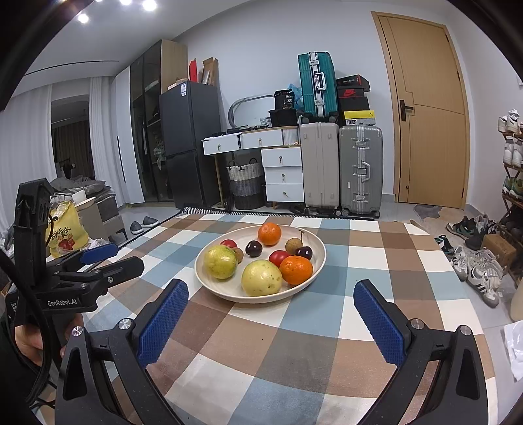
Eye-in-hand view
At a 8.2 cm opening, is the orange at 296,269 too wide for the gripper fingers?
[A] No
[B] Yes
A

The location of the cream plate at 229,288: how do I move the orange at 296,269 there, using the camera's left/right, up/down and forward/back?
[A] right by 8.8 cm, up by 3.4 cm, forward by 2.8 cm
[B] left by 8.8 cm, up by 3.4 cm, forward by 2.8 cm
[C] left by 8.8 cm, down by 3.4 cm, forward by 2.8 cm
[D] right by 8.8 cm, down by 3.4 cm, forward by 2.8 cm
C

